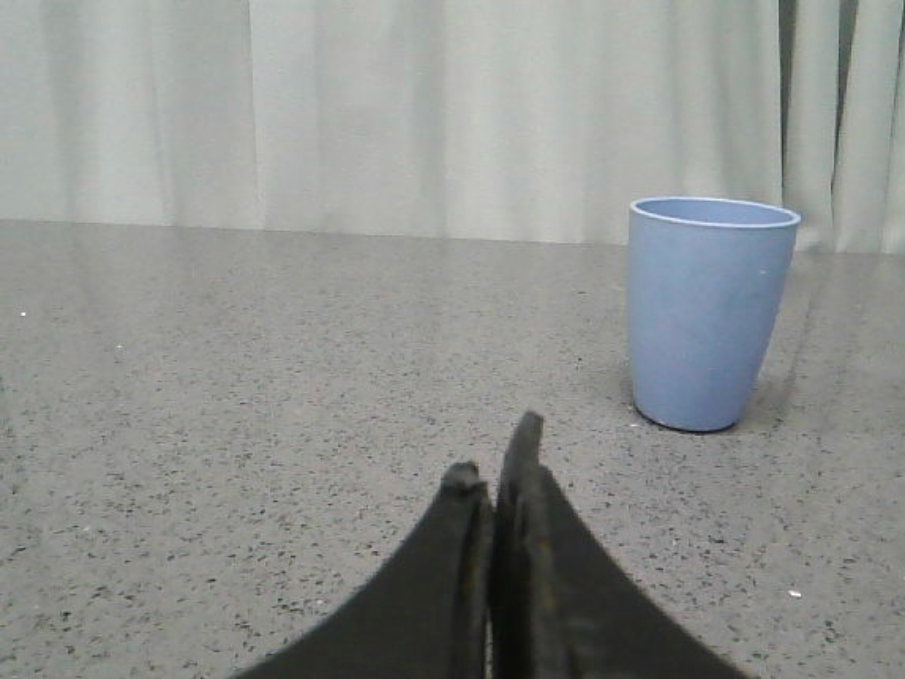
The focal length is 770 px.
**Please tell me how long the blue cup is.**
4.9 inches

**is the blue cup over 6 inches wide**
No

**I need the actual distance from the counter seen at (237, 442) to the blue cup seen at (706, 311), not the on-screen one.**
8.8 inches

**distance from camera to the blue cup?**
14.0 inches

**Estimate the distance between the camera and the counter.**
14.0 inches

